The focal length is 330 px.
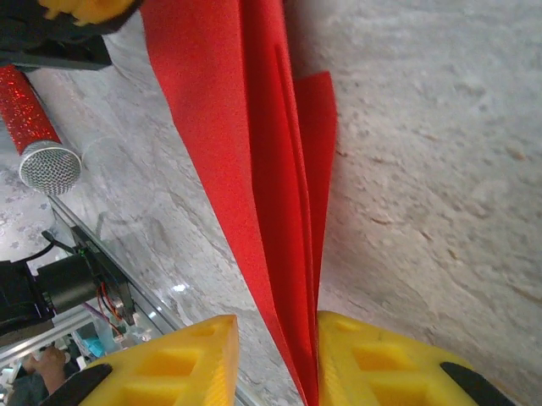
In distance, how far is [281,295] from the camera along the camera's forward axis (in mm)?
93

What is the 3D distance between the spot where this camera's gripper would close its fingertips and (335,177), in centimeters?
4.6

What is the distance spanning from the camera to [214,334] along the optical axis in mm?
77

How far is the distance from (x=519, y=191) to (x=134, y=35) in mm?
169

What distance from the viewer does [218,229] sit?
160mm

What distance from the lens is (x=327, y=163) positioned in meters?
0.092

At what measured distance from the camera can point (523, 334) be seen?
0.071 m

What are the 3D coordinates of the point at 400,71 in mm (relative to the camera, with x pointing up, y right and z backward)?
(29, 28, -72)

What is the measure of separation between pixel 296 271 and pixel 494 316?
0.047 m

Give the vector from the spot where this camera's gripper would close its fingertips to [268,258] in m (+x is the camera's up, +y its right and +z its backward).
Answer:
(0.020, -0.002, -0.001)

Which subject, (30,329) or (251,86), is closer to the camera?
(251,86)

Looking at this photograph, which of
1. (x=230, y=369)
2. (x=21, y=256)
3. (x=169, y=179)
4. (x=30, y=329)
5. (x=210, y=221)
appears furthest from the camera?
(x=21, y=256)

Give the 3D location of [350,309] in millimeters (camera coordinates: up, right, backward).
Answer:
(-35, 26, -110)

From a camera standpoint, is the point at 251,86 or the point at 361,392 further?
the point at 251,86

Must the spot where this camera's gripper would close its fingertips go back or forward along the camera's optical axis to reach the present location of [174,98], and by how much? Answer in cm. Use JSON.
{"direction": "forward", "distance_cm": 3.5}

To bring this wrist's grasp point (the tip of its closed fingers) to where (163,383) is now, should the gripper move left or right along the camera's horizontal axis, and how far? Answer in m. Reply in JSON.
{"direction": "left", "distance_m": 0.020}

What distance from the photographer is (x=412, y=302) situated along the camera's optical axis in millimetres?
90

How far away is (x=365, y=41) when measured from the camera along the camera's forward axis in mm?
76

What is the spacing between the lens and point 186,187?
0.171 meters

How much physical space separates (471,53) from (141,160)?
0.614ft

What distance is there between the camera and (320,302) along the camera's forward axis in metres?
0.120

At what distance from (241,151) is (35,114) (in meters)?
0.354

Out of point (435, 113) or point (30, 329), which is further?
point (30, 329)

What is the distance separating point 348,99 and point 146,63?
0.118 m

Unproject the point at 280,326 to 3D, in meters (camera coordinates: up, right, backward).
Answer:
(-0.035, 0.002, -0.093)

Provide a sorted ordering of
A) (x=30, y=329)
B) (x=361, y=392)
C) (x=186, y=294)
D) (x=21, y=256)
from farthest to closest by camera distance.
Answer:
(x=21, y=256), (x=30, y=329), (x=186, y=294), (x=361, y=392)

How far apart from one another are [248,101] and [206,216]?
8.7cm
